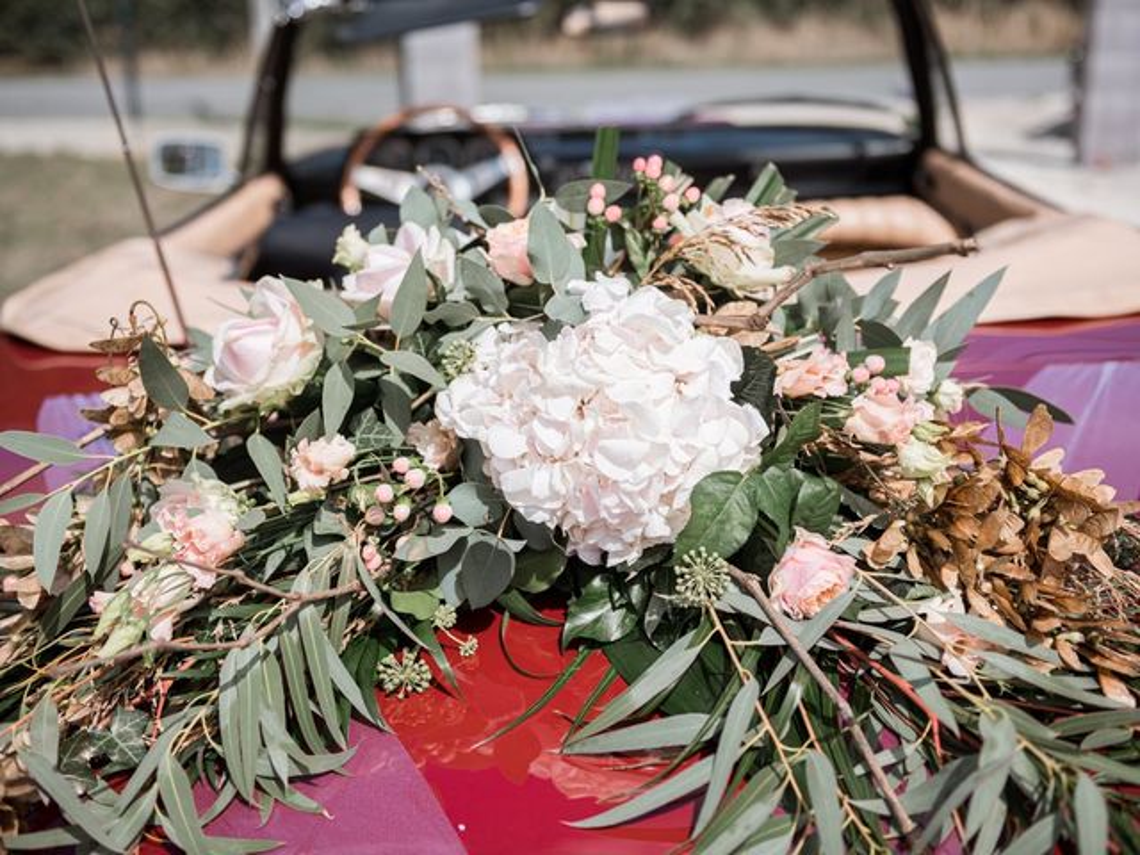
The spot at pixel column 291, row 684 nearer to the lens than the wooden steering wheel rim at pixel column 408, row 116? yes
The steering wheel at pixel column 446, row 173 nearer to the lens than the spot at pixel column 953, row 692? no
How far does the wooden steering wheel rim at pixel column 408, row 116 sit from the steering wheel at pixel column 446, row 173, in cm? About 24.9 centimetres.
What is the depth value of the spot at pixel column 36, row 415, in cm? Around 240.5 centimetres.
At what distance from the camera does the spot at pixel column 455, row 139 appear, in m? Roughly 3.649 metres.
